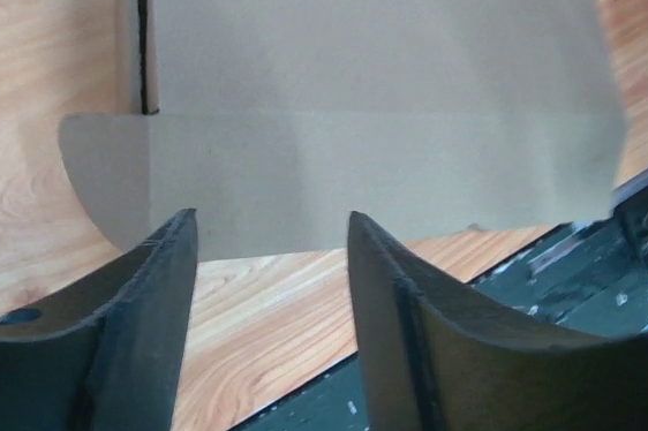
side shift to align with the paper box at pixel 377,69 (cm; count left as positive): -4.6
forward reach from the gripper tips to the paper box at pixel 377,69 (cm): 8.9
